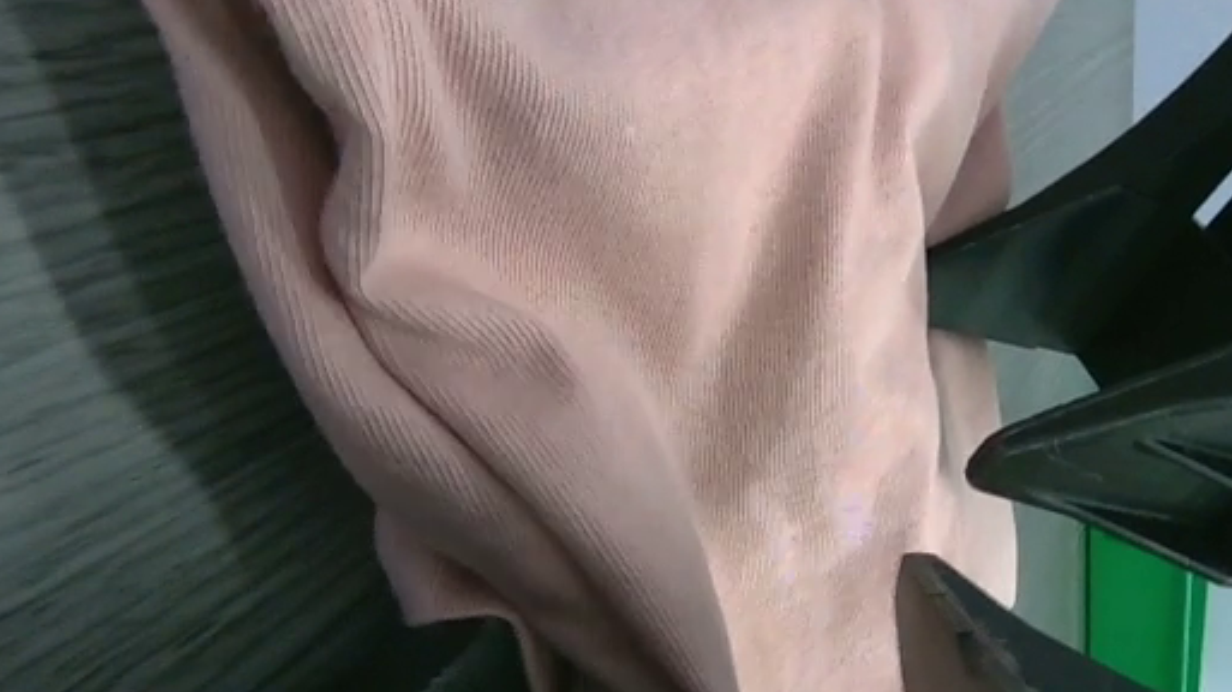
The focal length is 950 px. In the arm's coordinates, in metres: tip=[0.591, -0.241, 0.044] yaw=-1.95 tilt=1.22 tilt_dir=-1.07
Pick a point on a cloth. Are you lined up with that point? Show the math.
Cloth: at (589, 157)
Going straight down, the gripper lands at: (723, 554)
Gap right in the image ~ -0.044 m
Gap up in the image ~ 0.053 m
Image right, in the arm's axes = (cos(yaw), sin(yaw)) = (cos(-1.95), sin(-1.95)) = (-0.370, -0.929)
Image up, in the arm's axes = (-sin(yaw), cos(yaw)) = (0.929, -0.370)
Move = gap right * image right + gap up * image up = -0.044 * (-0.370, -0.929) + 0.053 * (0.929, -0.370) = (0.066, 0.021) m
New position = tip + move = (0.591, -0.241) + (0.066, 0.021) = (0.657, -0.220) m
Distance to move = sqrt(0.066**2 + 0.021**2) = 0.069 m
Lined up (within 0.02 m)? 0.069 >= 0.02, so no
